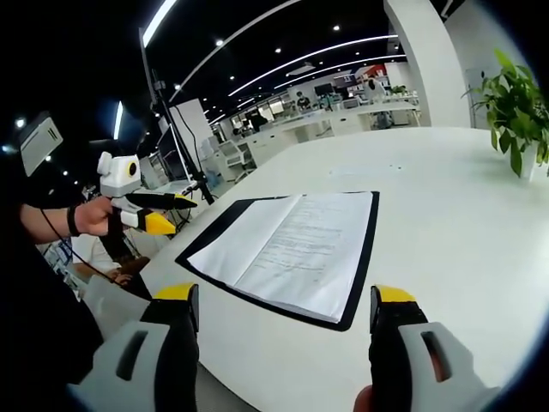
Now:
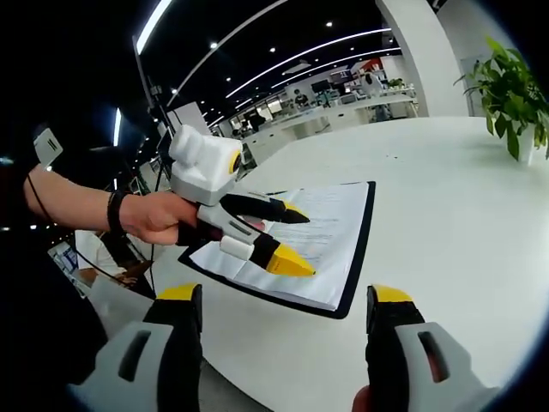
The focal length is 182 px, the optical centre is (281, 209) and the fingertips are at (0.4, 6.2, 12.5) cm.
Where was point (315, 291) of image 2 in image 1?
[318, 303]
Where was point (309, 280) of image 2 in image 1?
[311, 291]
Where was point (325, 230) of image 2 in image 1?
[328, 240]
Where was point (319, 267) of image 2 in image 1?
[322, 279]
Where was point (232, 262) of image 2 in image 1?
[232, 268]
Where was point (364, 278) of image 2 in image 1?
[366, 291]
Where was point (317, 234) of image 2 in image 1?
[320, 244]
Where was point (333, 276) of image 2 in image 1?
[336, 289]
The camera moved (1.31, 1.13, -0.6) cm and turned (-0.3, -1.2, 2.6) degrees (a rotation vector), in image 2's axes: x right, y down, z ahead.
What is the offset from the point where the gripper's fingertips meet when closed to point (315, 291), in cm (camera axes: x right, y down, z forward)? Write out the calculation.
Match in image 1: (318, 303)
Lens distortion: too large to triangulate
Depth by eye: about 21.1 cm
Right of the camera: about 4.3 cm
Down from the camera: about 10.3 cm
Offset = (right, down, depth) - fingertips = (4.3, 10.3, 21.1) - (0.4, 6.2, 12.5) = (3.9, 4.1, 8.6) cm
If I closed now, would that point be between the fingertips? no
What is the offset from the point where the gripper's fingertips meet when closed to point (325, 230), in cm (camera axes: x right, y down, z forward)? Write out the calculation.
Match in image 1: (328, 240)
Lens distortion: small
With the camera's turn undone = (328, 240) rotated by (0.3, 1.2, -2.6) degrees = (333, 237)
Parallax in x = 333 - 325 = 8 px, too small to triangulate
Depth by eye: about 30.9 cm
Right of the camera: about 7.7 cm
Down from the camera: about 3.6 cm
Offset = (right, down, depth) - fingertips = (7.7, 3.6, 30.9) - (0.4, 6.2, 12.5) = (7.3, -2.6, 18.4) cm
If I closed now, would that point be between the fingertips? no
